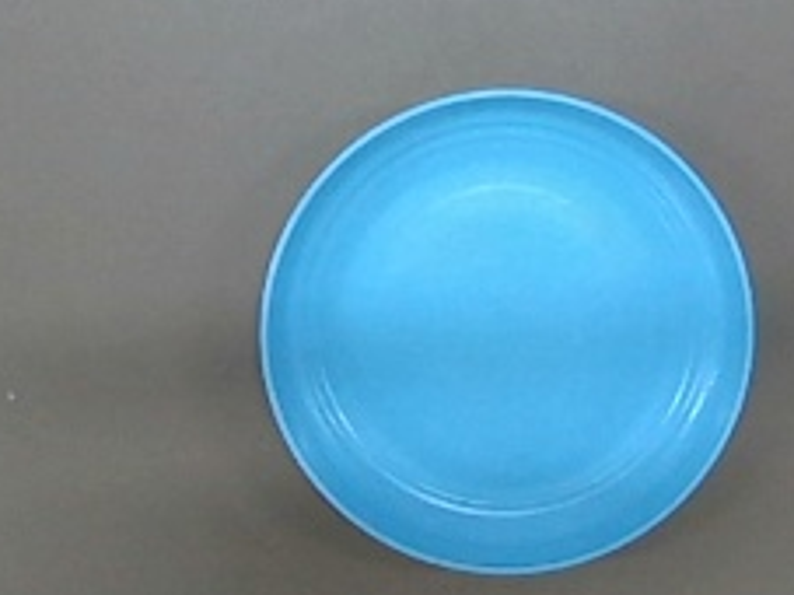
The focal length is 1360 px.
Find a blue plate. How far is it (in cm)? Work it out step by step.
Pixel: (505, 306)
Opposite edges: (264, 332), (753, 332)
Apparent span = 753 − 264 = 489 px
Real span ≈ 19.7 cm
Depth = focal length × real span / apparent span = 1360 × 19.7 / 489 = 54.8 cm
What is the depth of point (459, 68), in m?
0.559
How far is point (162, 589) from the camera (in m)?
0.583
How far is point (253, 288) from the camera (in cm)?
56.8
